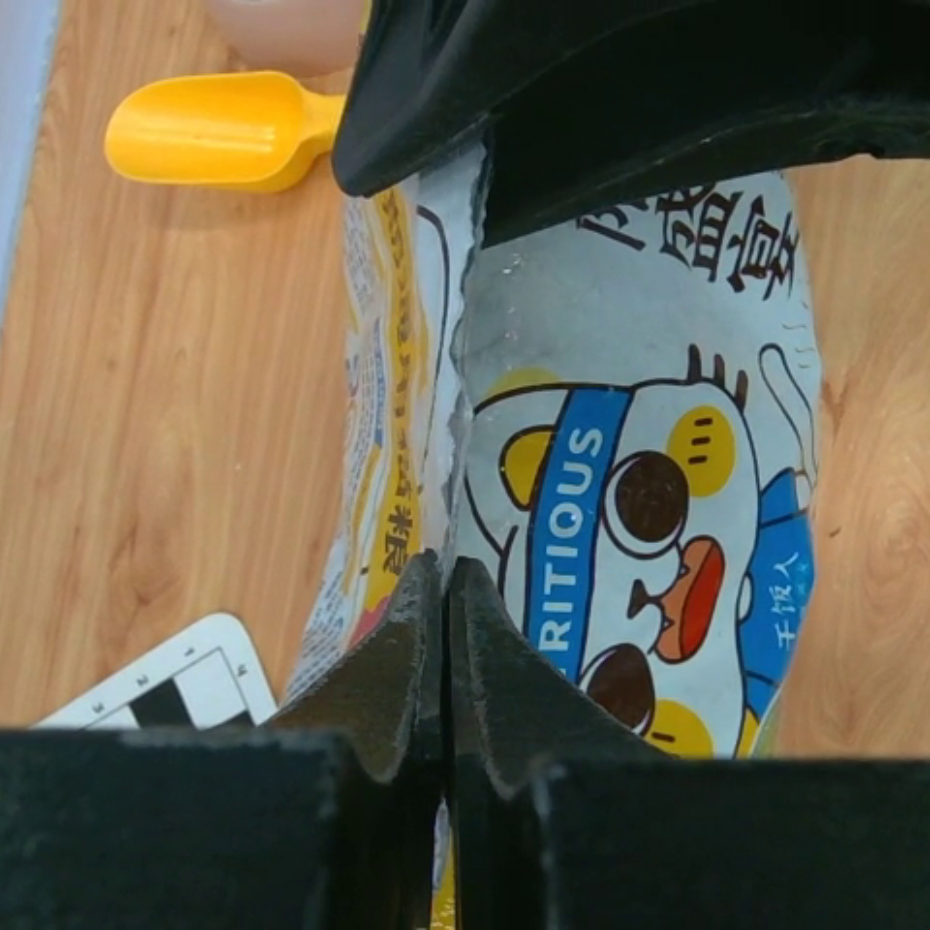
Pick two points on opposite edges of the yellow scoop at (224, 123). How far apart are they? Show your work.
Real size ≈ 5.9 cm
Edges: (224, 74), (224, 186)
Size in the image = 186 − 74 = 112 px
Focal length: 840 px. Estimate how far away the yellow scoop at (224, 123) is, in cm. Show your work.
Depth = focal length × real size / size in the image = 840 × 5.9 / 112 = 44.2 cm
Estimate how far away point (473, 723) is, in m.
0.078
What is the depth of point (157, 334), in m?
0.498
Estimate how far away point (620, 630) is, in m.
0.203
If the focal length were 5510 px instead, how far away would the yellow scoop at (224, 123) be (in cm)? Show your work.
Depth = focal length × real size / size in the image = 5510 × 5.9 / 112 = 290.3 cm
